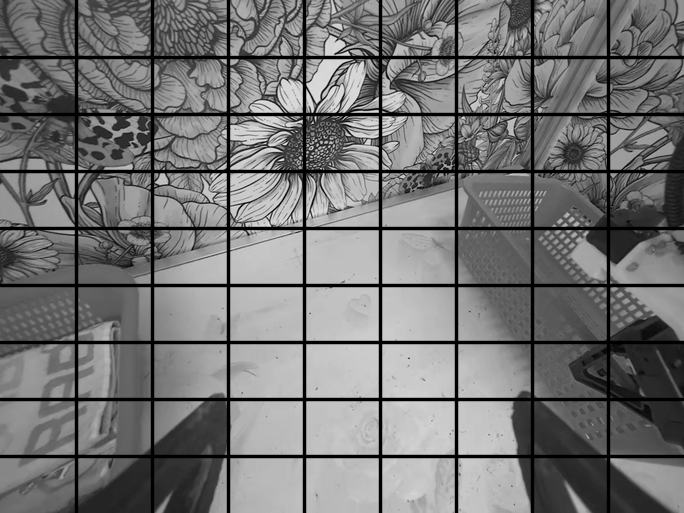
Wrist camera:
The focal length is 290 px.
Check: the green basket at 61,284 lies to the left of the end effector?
Yes

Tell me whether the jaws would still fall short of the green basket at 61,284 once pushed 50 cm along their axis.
No

